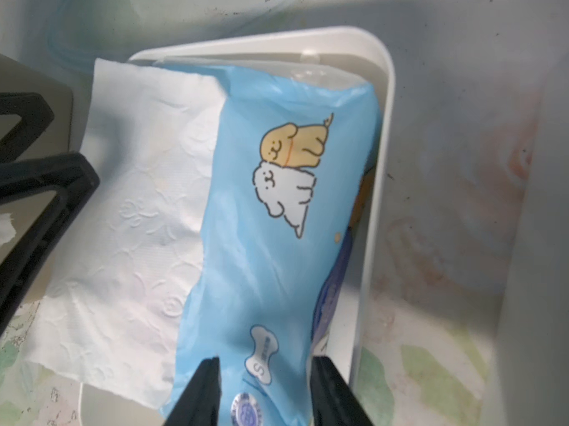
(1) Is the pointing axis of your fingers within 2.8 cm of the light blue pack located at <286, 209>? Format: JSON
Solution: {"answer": false}
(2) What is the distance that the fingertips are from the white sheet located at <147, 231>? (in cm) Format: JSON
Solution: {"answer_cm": 7.0}
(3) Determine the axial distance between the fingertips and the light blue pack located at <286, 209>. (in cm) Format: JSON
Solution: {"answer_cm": 2.7}
